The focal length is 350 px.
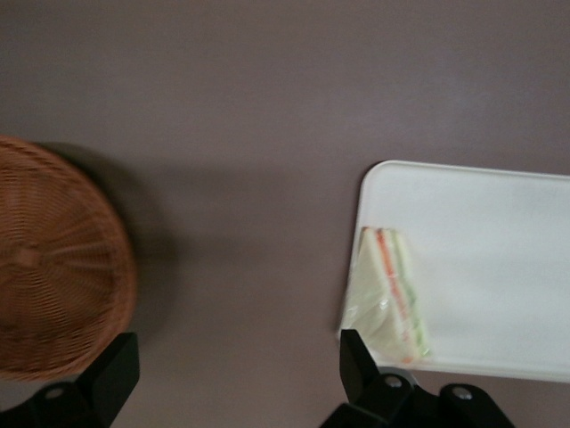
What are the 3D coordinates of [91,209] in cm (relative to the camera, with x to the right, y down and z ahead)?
(-23.1, -1.1, 40.4)

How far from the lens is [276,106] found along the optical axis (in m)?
0.392

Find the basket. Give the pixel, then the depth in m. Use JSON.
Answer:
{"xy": [53, 277], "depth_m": 0.427}

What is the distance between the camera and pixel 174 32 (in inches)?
14.88

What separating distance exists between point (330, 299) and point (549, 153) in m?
0.308

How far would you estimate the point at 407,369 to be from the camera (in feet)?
1.504

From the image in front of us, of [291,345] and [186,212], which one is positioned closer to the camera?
[186,212]

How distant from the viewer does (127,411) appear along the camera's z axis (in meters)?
0.487

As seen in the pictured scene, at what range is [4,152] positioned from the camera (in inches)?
14.56

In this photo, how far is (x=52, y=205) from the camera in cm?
41.0

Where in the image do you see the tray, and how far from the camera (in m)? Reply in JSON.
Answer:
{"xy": [481, 259], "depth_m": 0.424}

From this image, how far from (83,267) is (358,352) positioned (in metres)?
0.407

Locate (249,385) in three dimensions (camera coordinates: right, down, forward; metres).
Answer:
(-0.052, 0.229, 0.472)

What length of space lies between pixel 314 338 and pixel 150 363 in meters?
0.226

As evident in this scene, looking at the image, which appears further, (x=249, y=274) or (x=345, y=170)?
(x=249, y=274)

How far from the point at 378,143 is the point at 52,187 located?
387 millimetres

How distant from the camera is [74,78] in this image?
390 millimetres

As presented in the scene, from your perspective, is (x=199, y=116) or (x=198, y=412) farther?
(x=198, y=412)

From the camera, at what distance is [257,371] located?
18.38 inches
